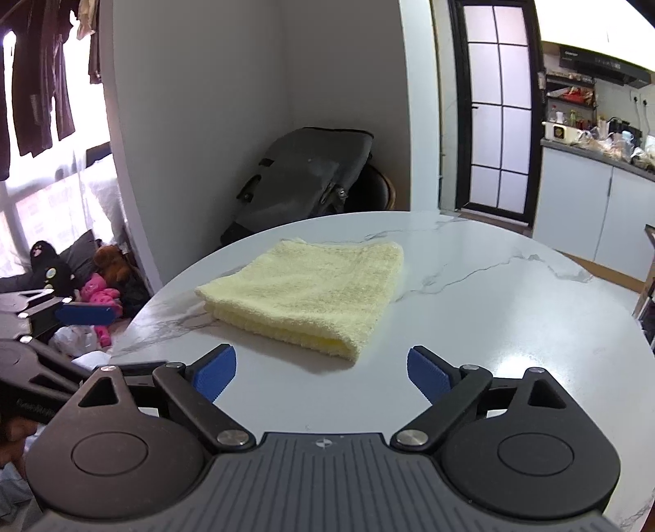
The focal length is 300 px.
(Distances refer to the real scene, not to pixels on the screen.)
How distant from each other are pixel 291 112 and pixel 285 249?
0.845 m

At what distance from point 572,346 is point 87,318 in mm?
426

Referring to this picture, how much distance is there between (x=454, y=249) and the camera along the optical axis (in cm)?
37.8

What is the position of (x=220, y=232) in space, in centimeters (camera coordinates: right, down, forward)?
(-34.6, -14.7, 95.7)

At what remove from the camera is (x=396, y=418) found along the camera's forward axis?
0.178 meters

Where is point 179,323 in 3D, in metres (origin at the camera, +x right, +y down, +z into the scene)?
(-0.150, 0.048, 0.286)

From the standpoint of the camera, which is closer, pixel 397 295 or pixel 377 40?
pixel 397 295

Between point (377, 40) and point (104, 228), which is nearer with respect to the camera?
point (377, 40)

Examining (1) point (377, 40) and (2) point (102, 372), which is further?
(1) point (377, 40)

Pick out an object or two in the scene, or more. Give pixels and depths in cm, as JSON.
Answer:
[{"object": "yellow towel", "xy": [305, 293], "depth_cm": 29.0}]

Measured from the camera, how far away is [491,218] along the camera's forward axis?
7.428 feet

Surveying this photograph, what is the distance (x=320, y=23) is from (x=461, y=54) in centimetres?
175.8

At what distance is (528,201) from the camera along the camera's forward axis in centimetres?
201.0

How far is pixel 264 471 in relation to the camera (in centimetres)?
4.6

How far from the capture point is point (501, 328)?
24.0 cm

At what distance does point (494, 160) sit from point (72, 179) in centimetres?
314.9

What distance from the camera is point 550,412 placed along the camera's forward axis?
54 mm

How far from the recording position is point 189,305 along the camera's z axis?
31.4 centimetres
